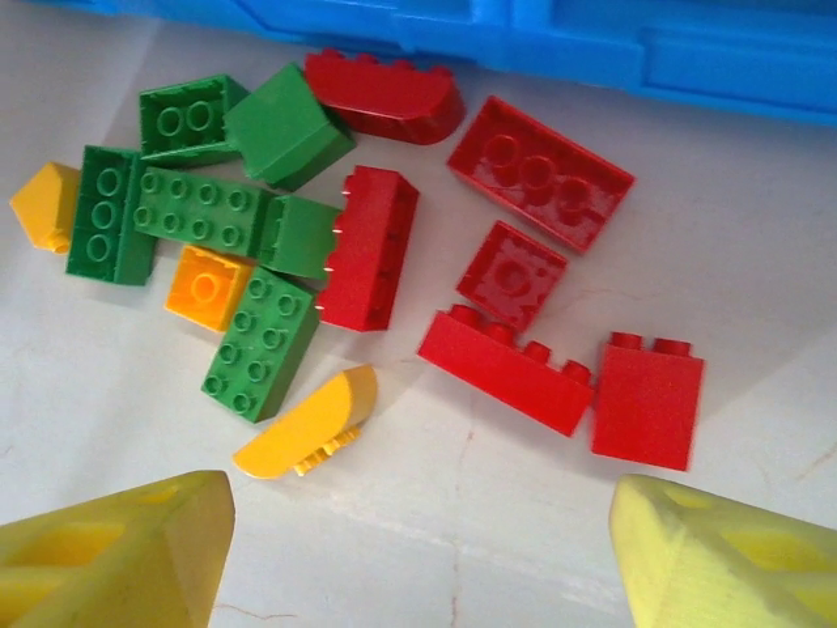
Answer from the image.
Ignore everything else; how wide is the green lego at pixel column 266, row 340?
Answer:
34 mm.
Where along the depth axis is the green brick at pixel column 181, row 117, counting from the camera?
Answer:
235 mm.
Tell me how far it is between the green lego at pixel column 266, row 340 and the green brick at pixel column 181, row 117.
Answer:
112 mm.
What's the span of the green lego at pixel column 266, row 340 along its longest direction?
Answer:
62 mm.
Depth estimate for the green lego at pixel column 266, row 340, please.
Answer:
222 mm.
